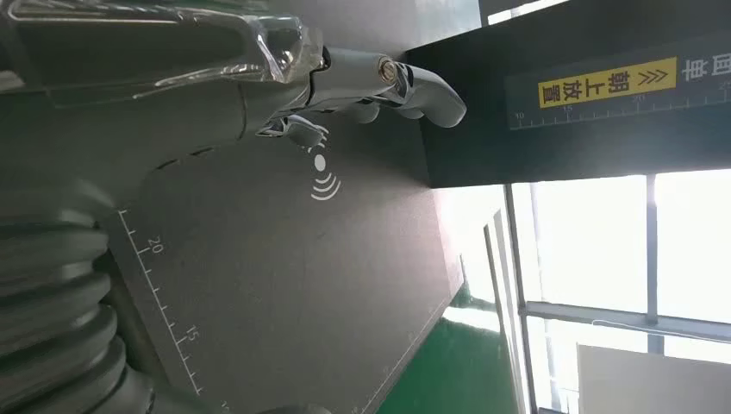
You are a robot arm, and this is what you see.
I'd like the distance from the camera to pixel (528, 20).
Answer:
312 mm
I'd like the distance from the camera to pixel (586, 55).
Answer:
297 mm
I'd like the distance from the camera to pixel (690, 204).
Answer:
2239 mm
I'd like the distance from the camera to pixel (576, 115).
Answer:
315 mm
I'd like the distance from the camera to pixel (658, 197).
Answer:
2340 mm
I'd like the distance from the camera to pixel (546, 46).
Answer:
311 mm
